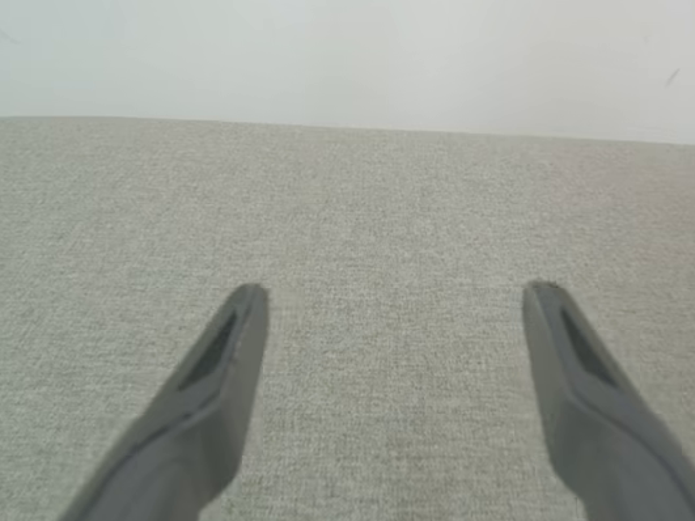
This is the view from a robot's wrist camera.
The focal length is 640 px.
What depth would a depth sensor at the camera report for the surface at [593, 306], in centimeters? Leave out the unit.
24.3
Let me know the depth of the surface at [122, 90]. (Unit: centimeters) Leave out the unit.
58.5
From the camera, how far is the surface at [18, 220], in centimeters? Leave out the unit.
30.2
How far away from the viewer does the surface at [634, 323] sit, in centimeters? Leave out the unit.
23.4
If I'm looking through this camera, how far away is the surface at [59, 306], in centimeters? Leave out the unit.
24.8
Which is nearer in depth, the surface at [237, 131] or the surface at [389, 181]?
surface at [389, 181]
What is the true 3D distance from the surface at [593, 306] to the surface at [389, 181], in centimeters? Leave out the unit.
13.3
